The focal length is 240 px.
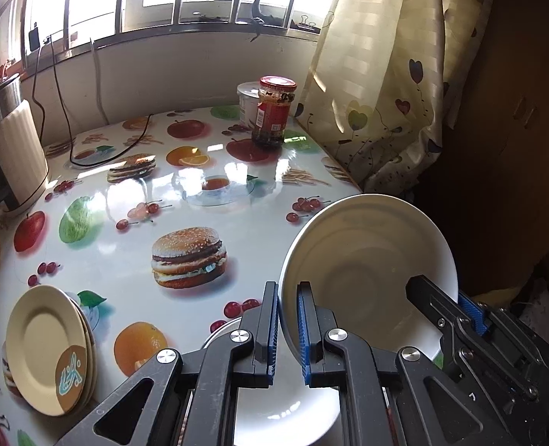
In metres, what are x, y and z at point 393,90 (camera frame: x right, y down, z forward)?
(0.321, -0.367, 0.516)

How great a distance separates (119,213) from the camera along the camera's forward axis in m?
0.289

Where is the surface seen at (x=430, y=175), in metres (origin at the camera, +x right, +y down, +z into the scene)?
(0.624, -0.195, 0.789)

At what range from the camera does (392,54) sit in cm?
45.3

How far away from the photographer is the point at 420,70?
0.385m

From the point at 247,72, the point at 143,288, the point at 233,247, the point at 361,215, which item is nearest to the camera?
the point at 361,215

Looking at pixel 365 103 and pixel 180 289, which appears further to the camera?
pixel 365 103

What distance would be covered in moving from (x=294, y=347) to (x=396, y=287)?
0.089 meters

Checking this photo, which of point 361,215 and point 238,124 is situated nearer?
point 361,215

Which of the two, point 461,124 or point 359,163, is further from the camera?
point 461,124

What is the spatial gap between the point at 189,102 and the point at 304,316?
60.2 cm

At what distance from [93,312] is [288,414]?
9.21 inches

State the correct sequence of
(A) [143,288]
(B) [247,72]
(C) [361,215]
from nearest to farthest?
(C) [361,215] < (A) [143,288] < (B) [247,72]

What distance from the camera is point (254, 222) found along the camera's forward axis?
321mm

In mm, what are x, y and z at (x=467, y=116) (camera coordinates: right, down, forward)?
(724, -414, 604)

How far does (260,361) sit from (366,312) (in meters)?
0.107

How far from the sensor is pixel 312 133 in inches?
22.86

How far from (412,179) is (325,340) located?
0.609 meters

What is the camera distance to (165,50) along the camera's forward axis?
0.399 m

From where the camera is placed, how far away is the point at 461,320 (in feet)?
0.273

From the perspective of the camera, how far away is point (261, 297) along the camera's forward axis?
0.835 ft

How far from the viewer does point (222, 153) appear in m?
0.413

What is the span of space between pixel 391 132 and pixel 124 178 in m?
0.619
